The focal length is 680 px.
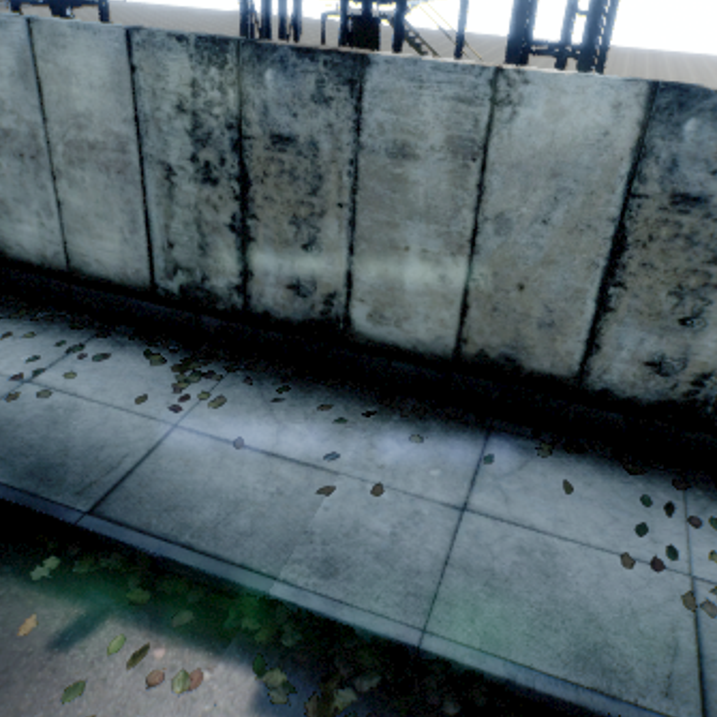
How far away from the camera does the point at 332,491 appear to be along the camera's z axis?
6.14m

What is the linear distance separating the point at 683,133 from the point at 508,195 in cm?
146

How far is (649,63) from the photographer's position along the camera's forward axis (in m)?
35.6

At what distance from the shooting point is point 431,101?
6.00m

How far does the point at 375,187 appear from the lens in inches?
258

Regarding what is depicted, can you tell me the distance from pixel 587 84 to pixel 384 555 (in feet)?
13.6

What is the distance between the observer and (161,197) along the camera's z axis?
24.4ft

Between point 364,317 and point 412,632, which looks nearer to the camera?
point 412,632

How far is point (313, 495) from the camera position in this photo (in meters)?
6.13

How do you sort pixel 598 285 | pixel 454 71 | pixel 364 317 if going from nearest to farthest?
1. pixel 454 71
2. pixel 598 285
3. pixel 364 317

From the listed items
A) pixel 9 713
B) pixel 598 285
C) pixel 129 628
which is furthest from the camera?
pixel 598 285

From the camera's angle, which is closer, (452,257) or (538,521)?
(538,521)

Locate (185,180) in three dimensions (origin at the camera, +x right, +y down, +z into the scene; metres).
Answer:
(-1.86, -1.91, 7.24)

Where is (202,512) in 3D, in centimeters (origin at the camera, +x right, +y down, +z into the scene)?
(-134, 131, 586)

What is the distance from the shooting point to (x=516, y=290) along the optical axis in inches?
258

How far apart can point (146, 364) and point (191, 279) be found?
1105mm

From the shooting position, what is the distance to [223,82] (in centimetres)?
657

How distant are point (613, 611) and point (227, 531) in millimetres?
3074

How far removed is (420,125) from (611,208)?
182 cm

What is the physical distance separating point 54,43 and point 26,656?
5847mm

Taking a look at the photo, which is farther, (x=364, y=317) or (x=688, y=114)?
(x=364, y=317)

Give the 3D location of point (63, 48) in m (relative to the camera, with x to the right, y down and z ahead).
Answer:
(-3.07, -3.23, 6.99)

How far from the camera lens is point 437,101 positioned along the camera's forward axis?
5.98m
